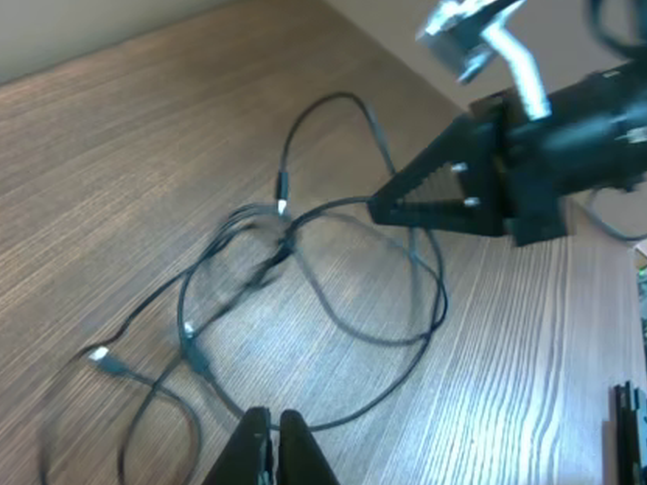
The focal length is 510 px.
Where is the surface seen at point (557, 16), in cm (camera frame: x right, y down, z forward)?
(35.7, -34.7, 81.1)

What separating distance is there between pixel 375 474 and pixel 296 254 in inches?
8.51

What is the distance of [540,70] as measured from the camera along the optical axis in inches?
33.92

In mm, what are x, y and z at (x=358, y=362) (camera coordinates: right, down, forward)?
(32, 112, 469)

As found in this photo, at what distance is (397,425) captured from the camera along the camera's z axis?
0.45 m

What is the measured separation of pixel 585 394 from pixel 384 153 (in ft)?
1.29

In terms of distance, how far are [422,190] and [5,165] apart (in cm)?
33.6

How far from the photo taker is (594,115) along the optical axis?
0.851 ft

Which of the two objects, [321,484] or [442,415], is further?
[442,415]

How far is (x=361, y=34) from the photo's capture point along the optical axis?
0.92 metres

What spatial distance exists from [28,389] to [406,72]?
0.81 m

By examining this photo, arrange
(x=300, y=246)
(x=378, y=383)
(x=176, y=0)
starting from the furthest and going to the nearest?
(x=176, y=0)
(x=300, y=246)
(x=378, y=383)

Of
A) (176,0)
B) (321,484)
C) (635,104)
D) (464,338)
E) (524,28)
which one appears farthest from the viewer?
(524,28)

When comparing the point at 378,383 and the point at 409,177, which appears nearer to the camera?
the point at 409,177

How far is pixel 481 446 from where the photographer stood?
0.49 metres

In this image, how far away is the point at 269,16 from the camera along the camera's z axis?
788mm

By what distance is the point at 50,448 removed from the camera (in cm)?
29.8

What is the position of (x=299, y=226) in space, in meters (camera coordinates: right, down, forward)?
(-0.027, -0.017, 0.538)

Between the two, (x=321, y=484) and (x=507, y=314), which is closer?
(x=321, y=484)

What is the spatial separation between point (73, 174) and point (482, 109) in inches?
13.23

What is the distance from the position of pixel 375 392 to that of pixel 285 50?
0.52 m

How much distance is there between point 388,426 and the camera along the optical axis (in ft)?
1.46

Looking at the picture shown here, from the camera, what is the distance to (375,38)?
0.94 metres
